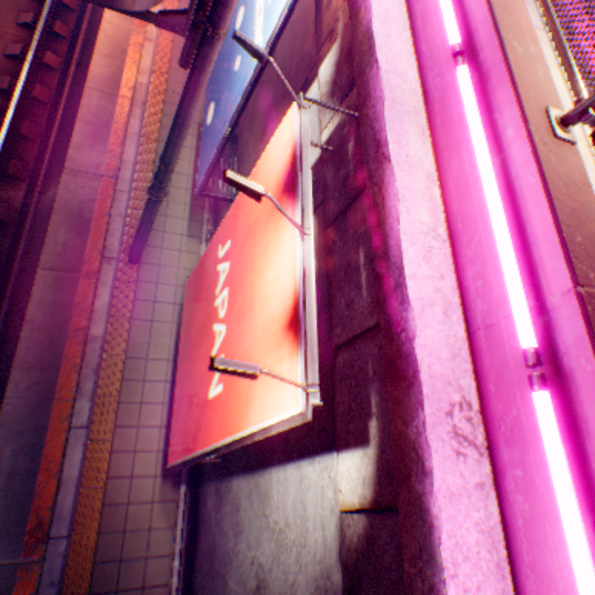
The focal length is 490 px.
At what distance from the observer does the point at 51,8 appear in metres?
11.3

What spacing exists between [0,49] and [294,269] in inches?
428

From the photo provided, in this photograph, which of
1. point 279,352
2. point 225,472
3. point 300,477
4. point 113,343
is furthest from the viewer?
point 113,343

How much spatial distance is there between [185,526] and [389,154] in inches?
260

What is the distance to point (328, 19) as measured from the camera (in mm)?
5451

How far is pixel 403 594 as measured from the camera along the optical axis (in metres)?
3.13

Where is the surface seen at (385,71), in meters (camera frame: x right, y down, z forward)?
(0.73, -1.87, 3.78)

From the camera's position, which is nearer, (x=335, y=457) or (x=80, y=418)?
(x=335, y=457)

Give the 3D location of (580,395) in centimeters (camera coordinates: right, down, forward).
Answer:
(145, 49, 248)

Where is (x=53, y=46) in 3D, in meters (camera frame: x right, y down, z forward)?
(-5.62, -5.85, 11.22)

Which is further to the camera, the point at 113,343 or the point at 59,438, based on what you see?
the point at 113,343

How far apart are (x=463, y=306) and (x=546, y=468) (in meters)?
1.11

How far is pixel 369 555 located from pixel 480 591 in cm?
103

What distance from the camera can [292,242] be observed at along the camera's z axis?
3.77 meters

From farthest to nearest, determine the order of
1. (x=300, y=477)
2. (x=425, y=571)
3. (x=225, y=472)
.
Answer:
(x=225, y=472) > (x=300, y=477) > (x=425, y=571)

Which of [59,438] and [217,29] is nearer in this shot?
[217,29]

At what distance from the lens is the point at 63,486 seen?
763 cm

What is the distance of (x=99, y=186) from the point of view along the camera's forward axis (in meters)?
9.24

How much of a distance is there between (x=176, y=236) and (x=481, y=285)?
287 inches

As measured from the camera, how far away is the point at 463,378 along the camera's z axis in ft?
9.87

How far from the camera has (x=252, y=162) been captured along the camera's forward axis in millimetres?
7880

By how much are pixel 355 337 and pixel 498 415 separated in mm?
1343

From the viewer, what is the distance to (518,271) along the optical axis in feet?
9.55
